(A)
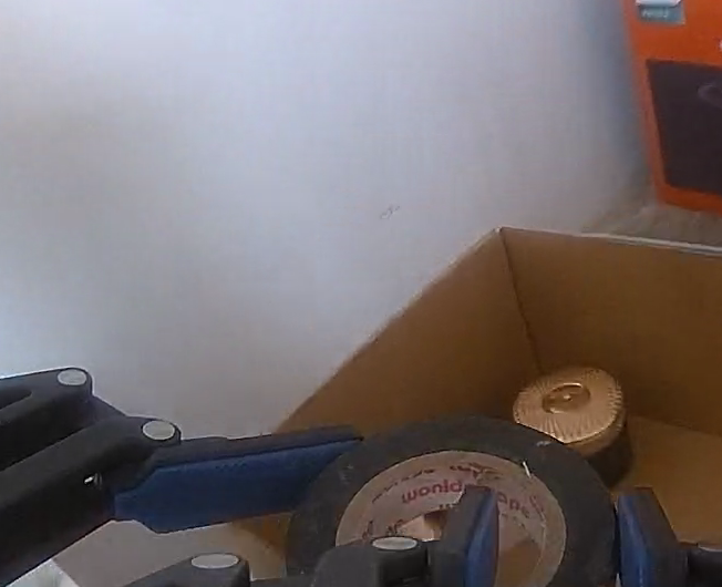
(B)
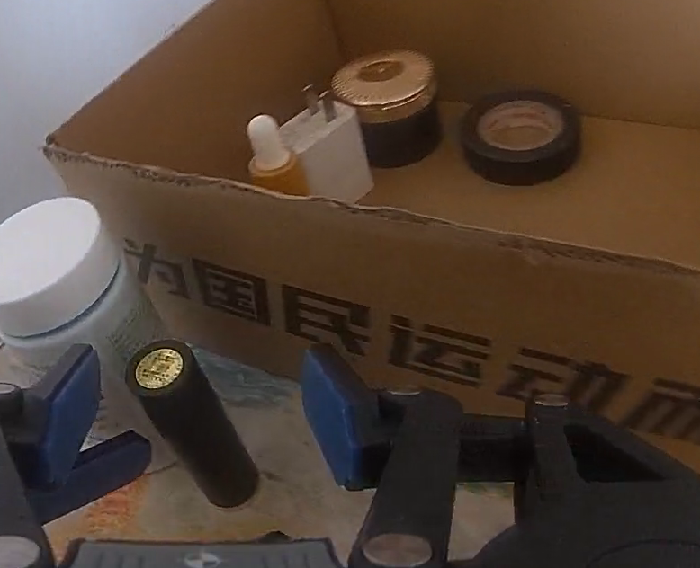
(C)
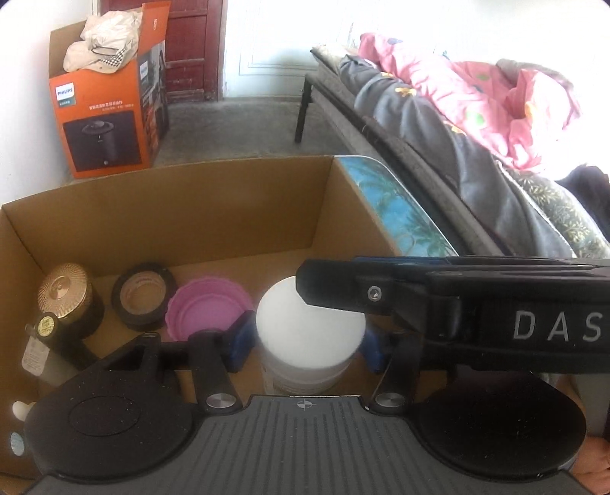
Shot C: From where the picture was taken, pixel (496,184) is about 37.1 cm away.
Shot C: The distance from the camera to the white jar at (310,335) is 10.5 cm.
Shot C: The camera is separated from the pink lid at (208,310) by 21.5 cm.
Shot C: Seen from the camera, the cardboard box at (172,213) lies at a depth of 20.8 cm.
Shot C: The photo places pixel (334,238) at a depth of 23.7 cm.
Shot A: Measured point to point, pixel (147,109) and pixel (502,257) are 59.7 cm apart.
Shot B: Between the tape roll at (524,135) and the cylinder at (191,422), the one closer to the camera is the cylinder.
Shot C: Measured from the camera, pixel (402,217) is 36.8 cm away.
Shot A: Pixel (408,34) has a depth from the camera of 113.2 cm.
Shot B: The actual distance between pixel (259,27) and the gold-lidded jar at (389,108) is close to 7.8 cm.
